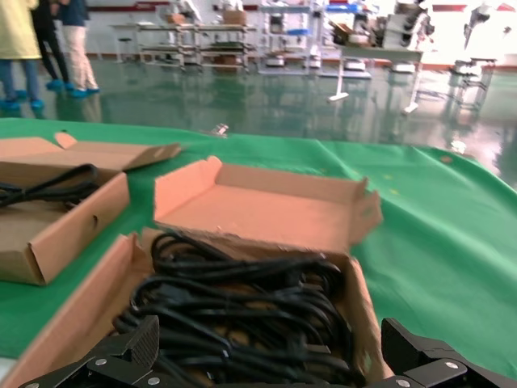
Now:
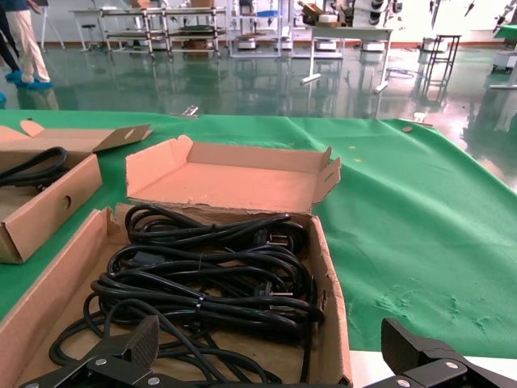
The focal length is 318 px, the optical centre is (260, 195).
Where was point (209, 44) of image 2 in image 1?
[238, 60]
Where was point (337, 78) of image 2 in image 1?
[364, 98]
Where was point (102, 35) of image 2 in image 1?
[137, 48]
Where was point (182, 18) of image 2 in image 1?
[214, 34]
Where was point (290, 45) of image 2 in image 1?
[318, 63]
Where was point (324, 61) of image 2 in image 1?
[351, 80]
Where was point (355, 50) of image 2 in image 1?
[384, 70]
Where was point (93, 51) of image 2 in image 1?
[127, 63]
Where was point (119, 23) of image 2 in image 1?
[154, 37]
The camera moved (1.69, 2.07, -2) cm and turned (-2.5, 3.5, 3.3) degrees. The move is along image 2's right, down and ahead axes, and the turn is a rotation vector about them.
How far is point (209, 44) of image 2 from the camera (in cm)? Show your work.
Match in image 1: (238, 60)
Lens distortion: small
With the camera's turn undone = (238, 60) rotated by (2.5, -3.5, -3.3) degrees = (209, 44)
Shift in x = 209 - 209 = 0 px, too small to triangulate
Depth ≈ 482.3 cm
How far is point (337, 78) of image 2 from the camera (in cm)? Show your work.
Match in image 1: (364, 98)
Lens distortion: small
With the camera's turn undone = (364, 98) rotated by (2.5, -3.5, -3.3) degrees = (338, 79)
Shift in x = 338 - 337 = 1 px, too small to triangulate
Depth ≈ 372.8 cm
